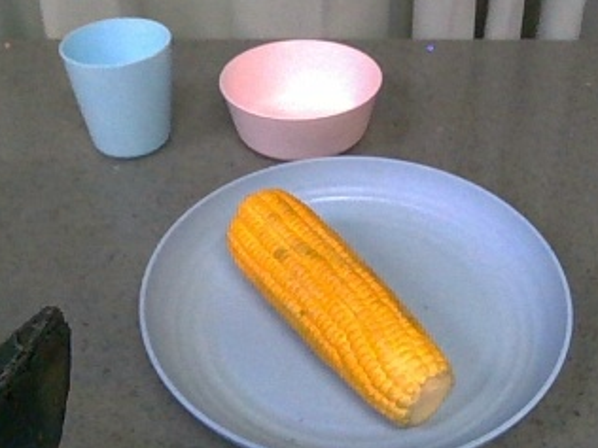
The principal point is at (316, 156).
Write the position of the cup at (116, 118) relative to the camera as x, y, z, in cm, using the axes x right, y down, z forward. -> (-13.9, -2.6, 52.4)
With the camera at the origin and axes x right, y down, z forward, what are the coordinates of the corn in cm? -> (-0.8, 5.6, 38.5)
